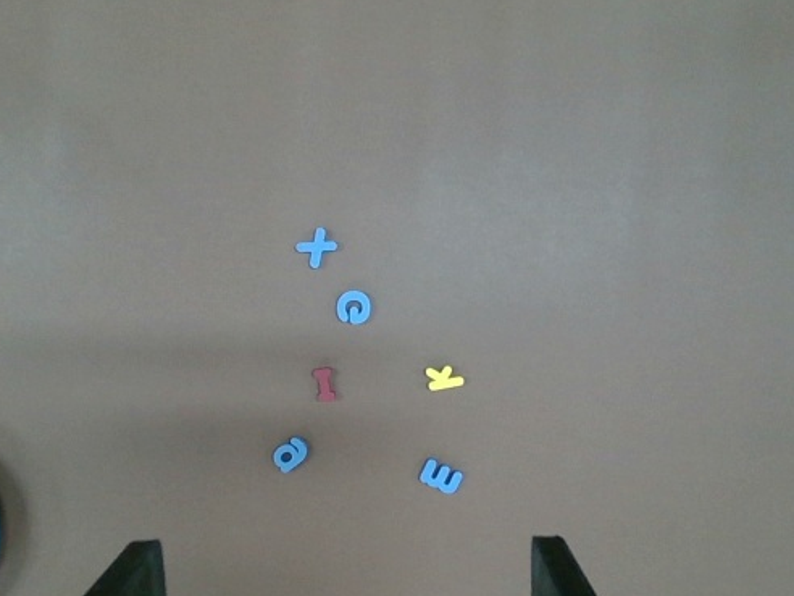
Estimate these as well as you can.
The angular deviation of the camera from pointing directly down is 2 degrees.
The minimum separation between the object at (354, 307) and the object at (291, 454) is 11.7 centimeters.
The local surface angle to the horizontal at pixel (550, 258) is 0 degrees.
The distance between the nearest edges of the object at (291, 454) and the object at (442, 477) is 10.9 centimeters.
